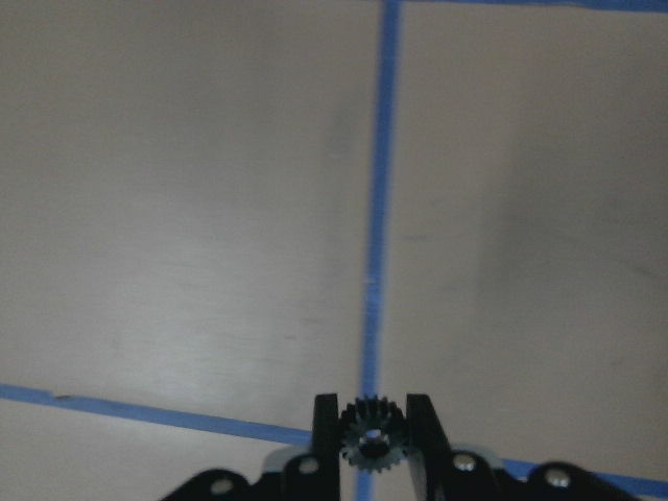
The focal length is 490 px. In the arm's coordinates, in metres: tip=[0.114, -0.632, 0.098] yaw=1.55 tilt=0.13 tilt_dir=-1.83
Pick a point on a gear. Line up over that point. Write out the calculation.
Gear: pixel (372, 422)
Going straight down, the gripper lands at: (372, 426)
Error right in the picture ≈ 0.001 m
Error up in the picture ≈ 0.006 m
Picture right, in the arm's axes = (cos(yaw), sin(yaw)) = (cos(1.55), sin(1.55)) = (0.021, 1.000)
Picture up, in the arm's axes = (-sin(yaw), cos(yaw)) = (-1.000, 0.021)
Move = error right × picture right + error up × picture up = 0.001 × (0.021, 1.000) + 0.006 × (-1.000, 0.021) = (-0.006, 0.001) m
Target = tip + move = (0.114, -0.632) + (-0.006, 0.001) = (0.108, -0.631) m
Distance to move = √((-0.006)² + 0.001²) = 0.006 m
Lined up to begin with (within 0.02 m)? 0.006 < 0.02, so yes
